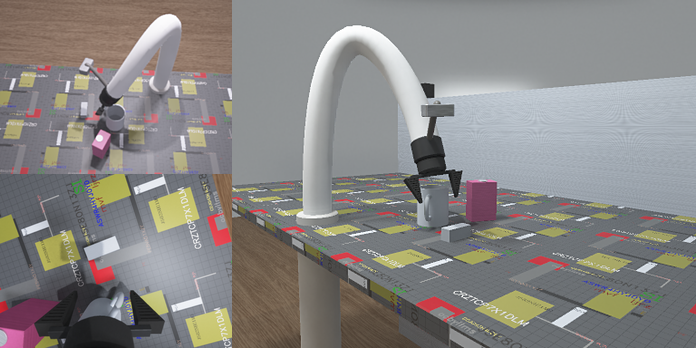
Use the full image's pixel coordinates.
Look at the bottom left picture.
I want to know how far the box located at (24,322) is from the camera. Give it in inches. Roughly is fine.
Looks like 7 inches.
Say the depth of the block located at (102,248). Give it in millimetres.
Maybe 212 millimetres.
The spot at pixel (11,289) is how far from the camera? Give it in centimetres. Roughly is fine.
About 25 centimetres from the camera.
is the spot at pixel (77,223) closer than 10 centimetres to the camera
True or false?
False.
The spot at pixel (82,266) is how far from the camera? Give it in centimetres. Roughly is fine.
It's 24 centimetres away.
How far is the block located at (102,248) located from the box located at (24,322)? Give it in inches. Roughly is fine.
My estimate is 6 inches.
